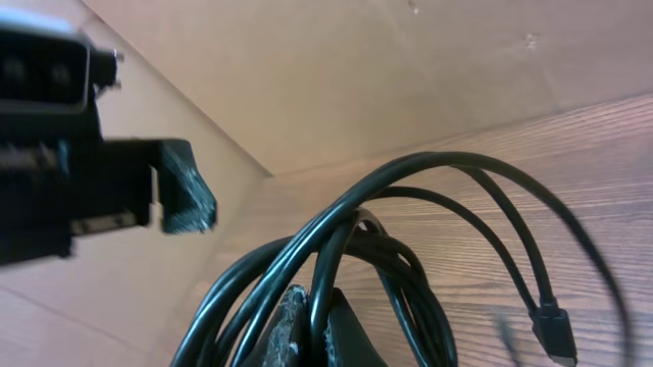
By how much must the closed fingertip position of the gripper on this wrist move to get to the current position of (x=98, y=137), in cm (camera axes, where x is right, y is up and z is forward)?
(-13.8, 6.2, 10.7)

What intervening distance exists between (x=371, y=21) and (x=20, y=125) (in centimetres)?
43.2

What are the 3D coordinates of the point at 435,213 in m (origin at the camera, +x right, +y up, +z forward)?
(0.165, -0.047, 0.491)

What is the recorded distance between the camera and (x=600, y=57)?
0.38m

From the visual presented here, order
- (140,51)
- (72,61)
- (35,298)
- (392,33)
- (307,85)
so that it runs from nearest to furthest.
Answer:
(72,61)
(392,33)
(307,85)
(35,298)
(140,51)

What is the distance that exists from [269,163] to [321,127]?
33.7 centimetres

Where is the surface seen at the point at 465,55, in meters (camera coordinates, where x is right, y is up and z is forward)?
(0.194, 0.173, 0.450)

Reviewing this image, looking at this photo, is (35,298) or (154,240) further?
(154,240)

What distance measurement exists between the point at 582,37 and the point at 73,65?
1.567ft

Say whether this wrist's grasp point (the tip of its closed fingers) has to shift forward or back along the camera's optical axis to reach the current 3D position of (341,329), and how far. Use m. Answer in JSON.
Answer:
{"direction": "back", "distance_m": 0.028}

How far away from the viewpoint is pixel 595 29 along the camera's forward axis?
1.171ft

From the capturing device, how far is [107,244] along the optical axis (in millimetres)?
843

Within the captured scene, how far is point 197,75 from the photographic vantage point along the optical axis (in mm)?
826

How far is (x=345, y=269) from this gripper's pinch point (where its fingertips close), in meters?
0.47

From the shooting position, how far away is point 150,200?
236 mm

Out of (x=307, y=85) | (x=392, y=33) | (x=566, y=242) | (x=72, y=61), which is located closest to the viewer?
(x=72, y=61)

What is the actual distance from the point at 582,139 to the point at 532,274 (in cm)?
18.8

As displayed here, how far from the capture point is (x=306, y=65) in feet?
2.00

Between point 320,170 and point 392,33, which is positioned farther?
point 320,170

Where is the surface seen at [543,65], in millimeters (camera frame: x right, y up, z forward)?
(275, 146, 412)

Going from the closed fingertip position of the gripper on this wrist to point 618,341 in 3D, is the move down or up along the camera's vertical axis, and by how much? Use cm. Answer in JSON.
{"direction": "down", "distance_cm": 9.4}

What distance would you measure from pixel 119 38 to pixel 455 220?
38.52 inches

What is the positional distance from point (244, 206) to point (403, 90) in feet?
2.29

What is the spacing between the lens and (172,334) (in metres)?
0.86

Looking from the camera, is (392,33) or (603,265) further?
(392,33)

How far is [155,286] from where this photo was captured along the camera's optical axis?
902 millimetres

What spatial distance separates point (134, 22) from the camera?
77.5 centimetres
